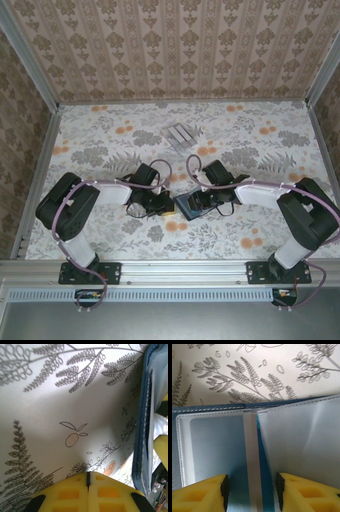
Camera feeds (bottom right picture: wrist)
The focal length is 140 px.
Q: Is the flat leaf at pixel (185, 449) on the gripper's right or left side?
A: left
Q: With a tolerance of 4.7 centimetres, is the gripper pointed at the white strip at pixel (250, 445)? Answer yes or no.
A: Yes.
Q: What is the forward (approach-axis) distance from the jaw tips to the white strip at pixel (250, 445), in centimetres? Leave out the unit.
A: 1.0
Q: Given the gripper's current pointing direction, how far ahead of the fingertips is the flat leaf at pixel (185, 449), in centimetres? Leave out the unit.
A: 1.4
